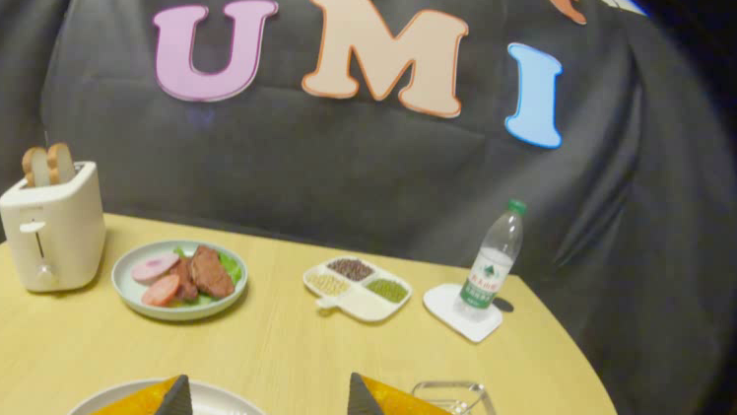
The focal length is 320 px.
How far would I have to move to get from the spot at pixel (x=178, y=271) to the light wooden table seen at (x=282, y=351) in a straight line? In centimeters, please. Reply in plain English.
The 3D distance between the spot at pixel (x=178, y=271) and the light wooden table seen at (x=282, y=351) comes to 21.5cm.
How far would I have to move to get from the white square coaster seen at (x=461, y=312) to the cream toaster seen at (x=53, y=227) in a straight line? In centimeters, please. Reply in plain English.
The 3D distance between the white square coaster seen at (x=461, y=312) and the cream toaster seen at (x=53, y=227) comes to 63.8cm.
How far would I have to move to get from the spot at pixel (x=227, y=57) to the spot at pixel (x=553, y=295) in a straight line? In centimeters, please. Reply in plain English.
The 3D distance between the spot at pixel (x=227, y=57) and the spot at pixel (x=553, y=295) comes to 102.7cm.
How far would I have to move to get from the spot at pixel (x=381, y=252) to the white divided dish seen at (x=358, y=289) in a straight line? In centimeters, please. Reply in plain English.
The 3D distance between the spot at pixel (x=381, y=252) and the white divided dish seen at (x=358, y=289) comes to 26.1cm.
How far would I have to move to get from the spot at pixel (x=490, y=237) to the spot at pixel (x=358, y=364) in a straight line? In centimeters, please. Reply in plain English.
The 3D distance between the spot at pixel (x=490, y=237) and the spot at pixel (x=358, y=364) comes to 29.0cm.
